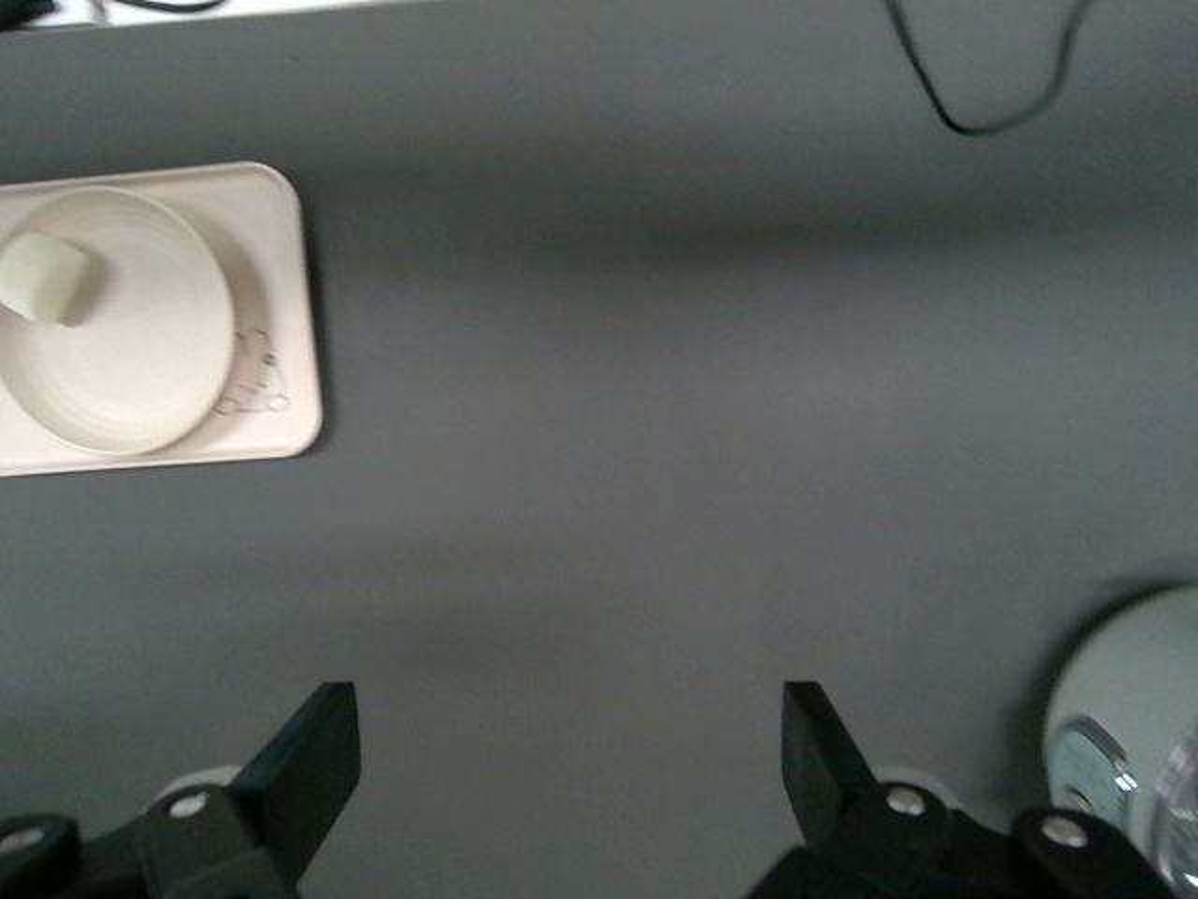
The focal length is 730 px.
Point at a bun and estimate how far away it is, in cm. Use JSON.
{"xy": [47, 283], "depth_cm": 53.3}
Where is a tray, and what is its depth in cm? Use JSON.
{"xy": [283, 403], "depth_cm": 56.1}
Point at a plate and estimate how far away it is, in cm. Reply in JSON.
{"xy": [131, 356], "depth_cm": 56.3}
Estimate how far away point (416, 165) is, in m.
0.539
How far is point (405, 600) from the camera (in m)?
0.577
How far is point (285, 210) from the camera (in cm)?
54.6
